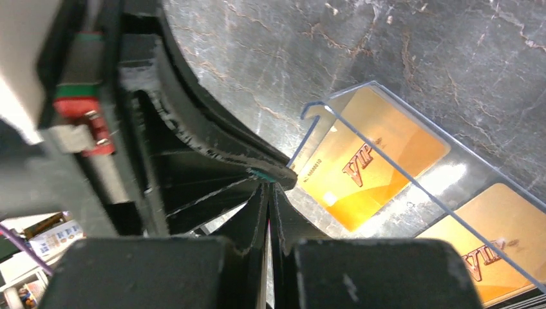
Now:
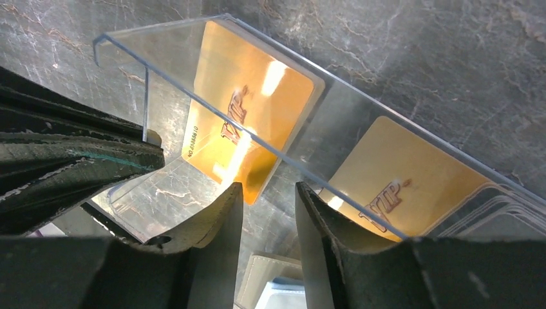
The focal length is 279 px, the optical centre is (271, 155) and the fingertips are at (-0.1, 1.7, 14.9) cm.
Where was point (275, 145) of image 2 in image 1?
[391, 189]
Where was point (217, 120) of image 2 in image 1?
[343, 159]
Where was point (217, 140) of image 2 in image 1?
[337, 174]
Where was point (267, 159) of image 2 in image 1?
[379, 198]
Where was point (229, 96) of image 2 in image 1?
[360, 144]
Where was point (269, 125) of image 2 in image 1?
[391, 173]
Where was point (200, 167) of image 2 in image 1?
[310, 192]
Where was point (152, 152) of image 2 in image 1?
[292, 177]
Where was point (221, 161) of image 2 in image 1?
[334, 191]
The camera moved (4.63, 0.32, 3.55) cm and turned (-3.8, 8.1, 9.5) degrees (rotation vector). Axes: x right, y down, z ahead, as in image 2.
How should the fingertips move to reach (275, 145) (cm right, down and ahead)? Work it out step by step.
Same point in image 1: (391, 189)
Lens distortion: small
Without the rotation = (391, 189) rotated by (3.8, -8.1, -9.5) degrees = (349, 153)
Parallax in x = 349 − 275 = 74 px
Pixels from centre = 349 − 271 = 78 px
Depth = (focal length × move right − pixels from centre × move ahead) / parallax = (279 × 4.63 − 78 × 3.55) / 74 = (1291.77 − 276.9) / 74 = 1014.87 / 74 = 13.7 cm
Right of the camera = (x − centre x) × depth / focal length = (275 − 271) × 13.7 / 279 = 0.2 cm
Down from the camera = (y − centre y) × depth / focal length = (145 − 155) × 13.7 / 279 = -0.5 cm
Offset = (right, down, depth) − fingertips = (0.2, -0.5, 13.7) − (-0.1, 1.7, 14.9) = (0.3, -2.2, -1.2) cm
Between the fingers? no
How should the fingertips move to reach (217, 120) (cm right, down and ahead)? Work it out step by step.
Same point in image 1: (343, 159)
Lens distortion: small
Without the rotation = (343, 159) rotated by (3.8, -8.1, -9.5) degrees = (301, 132)
Parallax in x = 301 − 217 = 84 px
Pixels from centre = 301 − 271 = 30 px
Depth = (focal length × move right − pixels from centre × move ahead) / parallax = (279 × 4.63 − 30 × 3.55) / 84 = (1291.77 − 106.5) / 84 = 1185.27 / 84 = 14.1 cm
Right of the camera = (x − centre x) × depth / focal length = (217 − 271) × 14.1 / 279 = -2.7 cm
Down from the camera = (y − centre y) × depth / focal length = (120 − 155) × 14.1 / 279 = -1.8 cm
Offset = (right, down, depth) − fingertips = (-2.7, -1.8, 14.1) − (-0.1, 1.7, 14.9) = (-2.6, -3.5, -0.8) cm
Between the fingers? no
